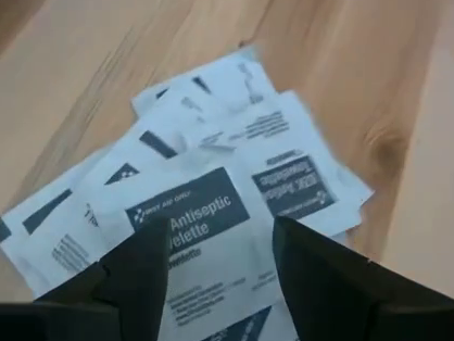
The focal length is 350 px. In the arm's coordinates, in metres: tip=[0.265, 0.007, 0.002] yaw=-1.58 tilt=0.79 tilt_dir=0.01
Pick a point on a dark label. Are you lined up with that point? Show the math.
Dark label: pixel (293, 190)
Going straight down, the gripper lands at: (221, 246)
Gap right in the image ≈ 0.028 m
Gap up in the image ≈ 0.020 m
Image right, in the arm's axes = (cos(yaw), sin(yaw)) = (cos(-1.58), sin(-1.58)) = (-0.009, -1.000)
Image up, in the arm's axes = (-sin(yaw), cos(yaw)) = (1.000, -0.009)
Move = gap right × image right + gap up × image up = 0.028 × (-0.009, -1.000) + 0.020 × (1.000, -0.009) = (0.020, -0.028) m
Target = tip + move = (0.265, 0.007) + (0.020, -0.028) = (0.285, -0.021) m
Distance to move = √(0.020² + (-0.028)²) = 0.034 m
Lined up (within 0.02 m)? 0.034 ≥ 0.02, so no
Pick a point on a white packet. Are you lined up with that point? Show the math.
White packet: pixel (269, 133)
Going straight down, the gripper lands at: (221, 246)
Gap right in the image ≈ 0.021 m
Gap up in the image ≈ 0.044 m
Image right, in the arm's axes = (cos(yaw), sin(yaw)) = (cos(-1.58), sin(-1.58)) = (-0.009, -1.000)
Image up, in the arm's axes = (-sin(yaw), cos(yaw)) = (1.000, -0.009)
Move = gap right × image right + gap up × image up = 0.021 × (-0.009, -1.000) + 0.044 × (1.000, -0.009) = (0.044, -0.021) m
Target = tip + move = (0.265, 0.007) + (0.044, -0.021) = (0.309, -0.014) m
Distance to move = √(0.044² + (-0.021)²) = 0.049 m
Lined up (within 0.02 m)? 0.049 ≥ 0.02, so no
